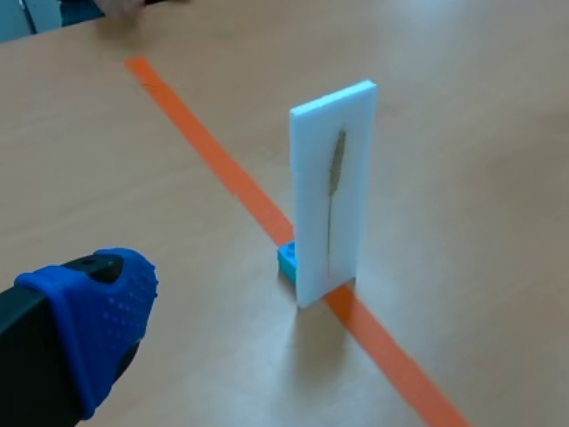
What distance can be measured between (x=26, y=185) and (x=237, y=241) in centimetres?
17.3

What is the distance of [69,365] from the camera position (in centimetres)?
8.9

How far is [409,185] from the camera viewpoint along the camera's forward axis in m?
0.424

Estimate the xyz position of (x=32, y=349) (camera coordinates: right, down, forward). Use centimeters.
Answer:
(-3.7, 2.0, 8.1)

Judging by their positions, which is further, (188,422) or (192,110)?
(192,110)

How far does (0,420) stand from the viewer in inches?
2.95

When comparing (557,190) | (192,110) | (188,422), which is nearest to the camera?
(188,422)

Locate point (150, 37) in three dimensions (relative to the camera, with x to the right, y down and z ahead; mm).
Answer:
(-136, -179, 578)

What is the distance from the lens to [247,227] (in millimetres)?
395

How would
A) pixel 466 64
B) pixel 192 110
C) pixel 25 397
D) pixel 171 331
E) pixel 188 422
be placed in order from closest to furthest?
pixel 25 397 < pixel 188 422 < pixel 171 331 < pixel 192 110 < pixel 466 64

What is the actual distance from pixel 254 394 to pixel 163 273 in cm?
10.9

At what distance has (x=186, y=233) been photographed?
393mm

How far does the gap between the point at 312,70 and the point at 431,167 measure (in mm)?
168

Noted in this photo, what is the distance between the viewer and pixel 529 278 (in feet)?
1.175

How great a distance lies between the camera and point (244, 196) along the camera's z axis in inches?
16.45

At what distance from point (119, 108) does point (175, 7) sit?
0.189 m

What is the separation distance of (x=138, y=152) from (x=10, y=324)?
0.392 m

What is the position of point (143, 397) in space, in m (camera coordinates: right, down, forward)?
(-0.079, 0.105, 0.307)

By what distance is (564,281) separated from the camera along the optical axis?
0.356m

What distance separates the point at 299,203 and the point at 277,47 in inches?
13.01

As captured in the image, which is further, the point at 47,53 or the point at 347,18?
the point at 347,18

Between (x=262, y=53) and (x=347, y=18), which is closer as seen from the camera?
(x=262, y=53)

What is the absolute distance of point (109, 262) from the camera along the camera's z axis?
0.099m
